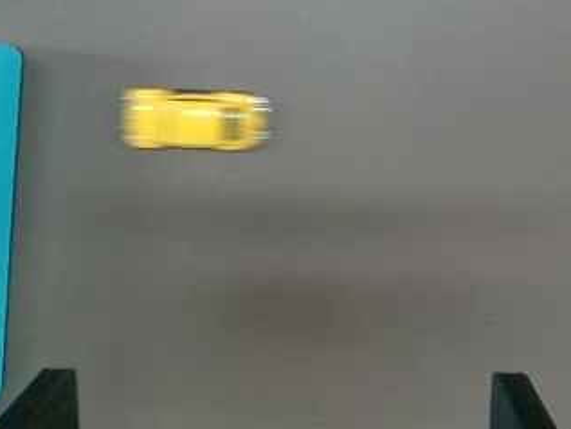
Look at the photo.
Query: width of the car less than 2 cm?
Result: nope
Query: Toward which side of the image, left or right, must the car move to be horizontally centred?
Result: right
